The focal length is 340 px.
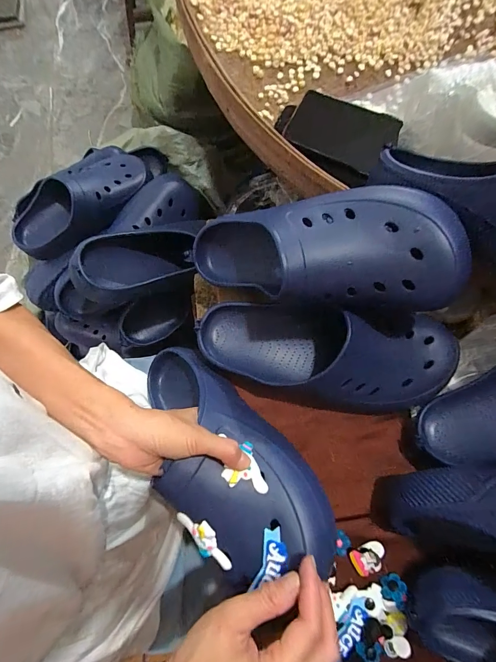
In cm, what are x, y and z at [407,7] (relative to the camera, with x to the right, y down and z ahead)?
(24.6, -49.8, 52.3)

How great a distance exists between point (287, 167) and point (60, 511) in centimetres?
39.0

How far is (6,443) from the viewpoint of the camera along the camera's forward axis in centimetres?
21.6

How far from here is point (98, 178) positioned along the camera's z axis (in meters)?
0.59

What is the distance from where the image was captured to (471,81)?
0.33 metres

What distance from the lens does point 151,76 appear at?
1.12m

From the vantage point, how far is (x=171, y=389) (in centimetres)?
43.8

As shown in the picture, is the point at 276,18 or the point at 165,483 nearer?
the point at 165,483

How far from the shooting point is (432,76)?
33.0cm

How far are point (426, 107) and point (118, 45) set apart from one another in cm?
188.1

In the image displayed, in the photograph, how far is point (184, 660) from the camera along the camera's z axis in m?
0.24

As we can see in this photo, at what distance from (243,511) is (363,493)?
0.583ft

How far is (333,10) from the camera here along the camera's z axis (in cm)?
51.4

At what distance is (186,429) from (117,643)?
309 mm

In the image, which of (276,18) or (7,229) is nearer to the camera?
(276,18)

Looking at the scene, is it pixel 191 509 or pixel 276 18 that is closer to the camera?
pixel 191 509

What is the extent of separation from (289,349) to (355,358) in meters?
0.08

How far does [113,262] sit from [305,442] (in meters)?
0.37

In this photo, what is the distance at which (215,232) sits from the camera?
1.317ft

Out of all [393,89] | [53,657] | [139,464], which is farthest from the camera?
[393,89]

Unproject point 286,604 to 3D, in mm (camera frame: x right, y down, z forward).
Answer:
(28, 203, 252)

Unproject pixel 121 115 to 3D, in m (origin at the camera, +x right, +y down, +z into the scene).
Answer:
(-0.568, -0.969, 1.523)

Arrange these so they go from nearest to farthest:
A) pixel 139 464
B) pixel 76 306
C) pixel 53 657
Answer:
1. pixel 139 464
2. pixel 53 657
3. pixel 76 306
